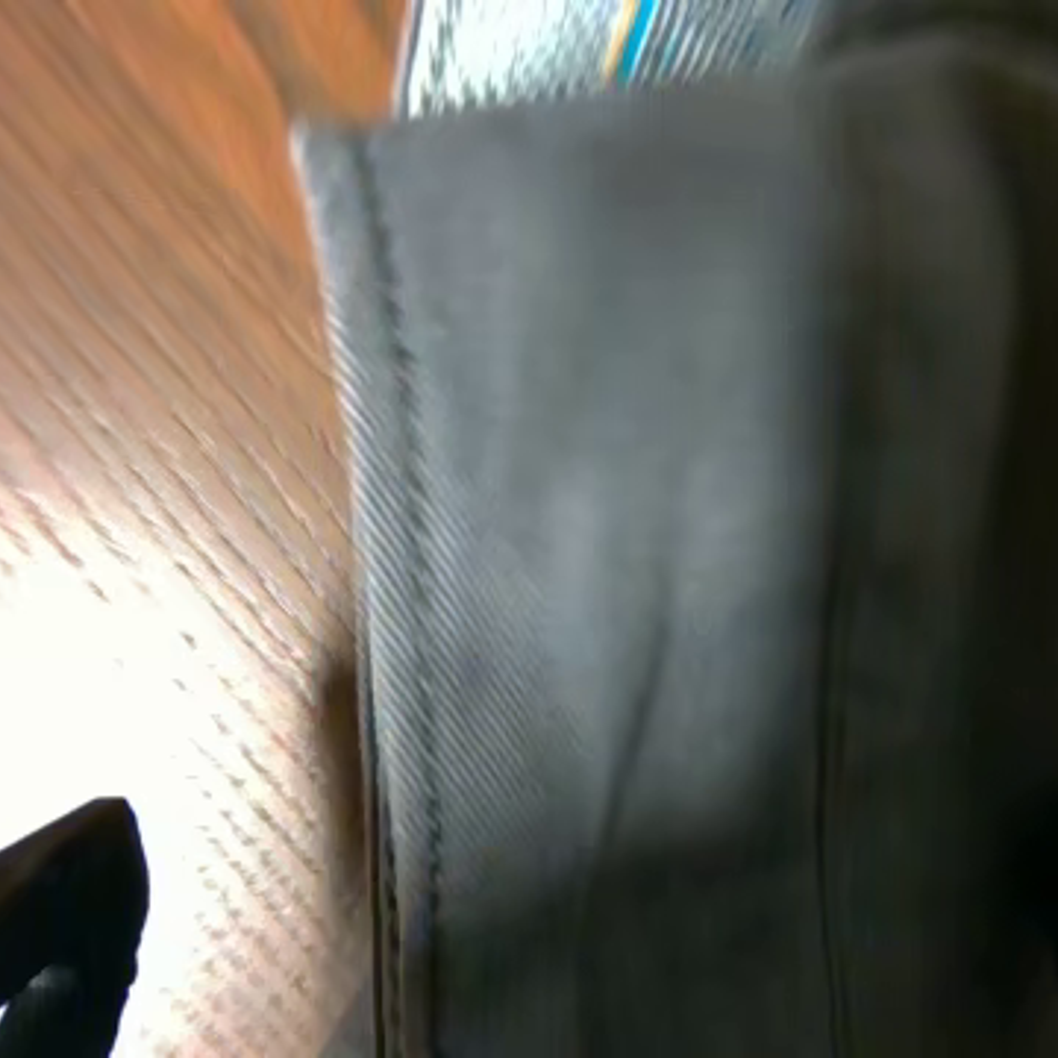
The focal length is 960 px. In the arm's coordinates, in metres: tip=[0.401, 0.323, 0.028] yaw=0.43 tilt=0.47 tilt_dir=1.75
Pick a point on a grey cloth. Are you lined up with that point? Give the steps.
Grey cloth: pixel (936, 383)
Going straight down, the gripper lands at: (571, 842)
Offset right in the image ≈ 0.039 m
Offset up in the image ≈ 0.051 m
Image right, in the arm's axes = (cos(yaw), sin(yaw)) = (cos(0.43), sin(0.43)) = (0.909, 0.417)
Image up, in the arm's axes = (-sin(yaw), cos(yaw)) = (-0.417, 0.909)
Move = offset right · image right + offset up · image up = 0.039 · (0.909, 0.417) + 0.051 · (-0.417, 0.909) = (0.014, 0.063) m
Goal = tip + move = (0.401, 0.323) + (0.014, 0.063) = (0.415, 0.386) m
Distance to move = √(0.014² + 0.063²) = 0.065 m
Lined up (within 0.02 m)? 0.065 ≥ 0.02, so no
